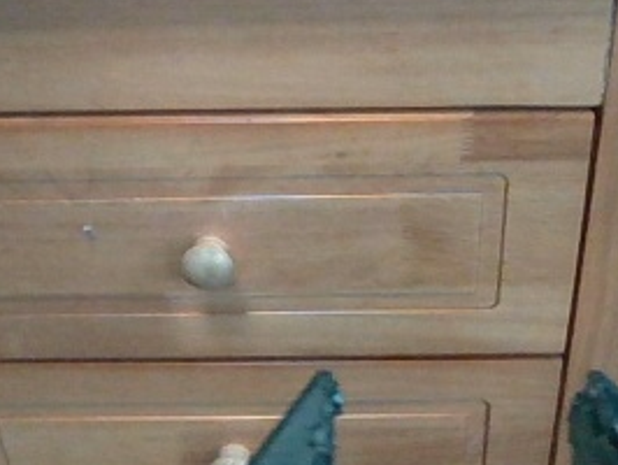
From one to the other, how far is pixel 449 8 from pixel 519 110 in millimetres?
64

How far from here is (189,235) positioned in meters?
0.470

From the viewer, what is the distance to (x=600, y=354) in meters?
0.506

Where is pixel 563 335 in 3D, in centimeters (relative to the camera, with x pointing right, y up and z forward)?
(14.0, -5.7, 50.5)

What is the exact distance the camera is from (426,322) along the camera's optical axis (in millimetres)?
500

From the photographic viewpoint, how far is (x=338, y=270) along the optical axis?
18.95 inches

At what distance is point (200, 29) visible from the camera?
40.5cm

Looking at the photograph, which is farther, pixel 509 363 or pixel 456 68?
pixel 509 363

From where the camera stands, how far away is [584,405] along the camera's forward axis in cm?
9.6

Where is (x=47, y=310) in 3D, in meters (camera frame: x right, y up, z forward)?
(-0.138, -0.041, 0.501)

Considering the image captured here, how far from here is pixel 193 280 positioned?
0.472 m

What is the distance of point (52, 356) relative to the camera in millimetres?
521

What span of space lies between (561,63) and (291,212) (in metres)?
0.148

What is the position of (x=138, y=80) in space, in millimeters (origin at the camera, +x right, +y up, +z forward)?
(-77, 69, 422)

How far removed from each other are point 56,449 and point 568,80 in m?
0.364

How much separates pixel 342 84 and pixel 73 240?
6.33 inches

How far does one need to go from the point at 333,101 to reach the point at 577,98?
11.3 cm

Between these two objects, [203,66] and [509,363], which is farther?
[509,363]

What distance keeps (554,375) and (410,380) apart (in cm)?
8.2

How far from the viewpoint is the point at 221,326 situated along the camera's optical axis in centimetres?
50.5
